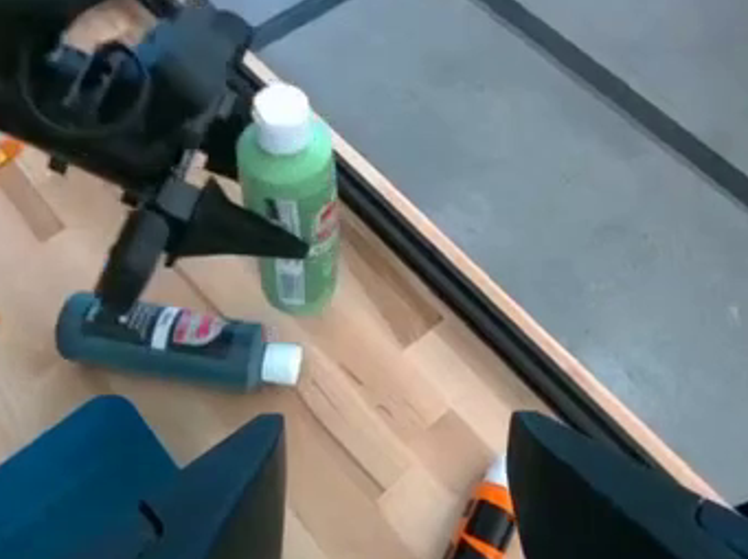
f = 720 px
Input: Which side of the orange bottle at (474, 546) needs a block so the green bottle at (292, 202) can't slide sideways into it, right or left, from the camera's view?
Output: left
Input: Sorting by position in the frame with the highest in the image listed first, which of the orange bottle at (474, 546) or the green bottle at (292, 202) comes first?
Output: the green bottle
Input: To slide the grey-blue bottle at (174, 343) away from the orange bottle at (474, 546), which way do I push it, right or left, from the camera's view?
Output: left
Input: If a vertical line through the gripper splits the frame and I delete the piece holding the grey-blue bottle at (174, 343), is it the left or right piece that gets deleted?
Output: left
